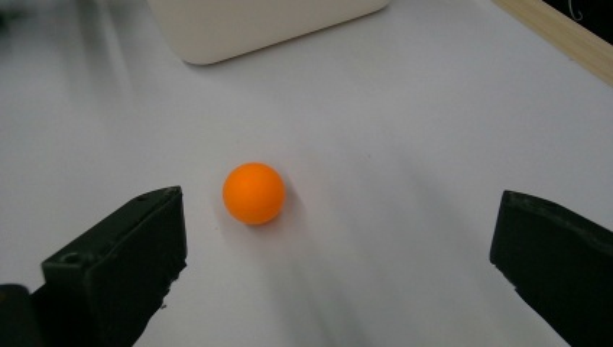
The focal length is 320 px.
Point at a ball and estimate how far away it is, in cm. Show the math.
Position in the image: (253, 193)
Edge pixels: (223, 193), (285, 193)
Span in the image = 285 − 223 = 62 px
Actual span ≈ 3.8 cm
Distance from the camera = focal length × actual span / span in the image = 320 × 3.8 / 62 = 19.6 cm
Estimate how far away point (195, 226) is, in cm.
21.4
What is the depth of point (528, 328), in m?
0.182
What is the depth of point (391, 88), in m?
0.281
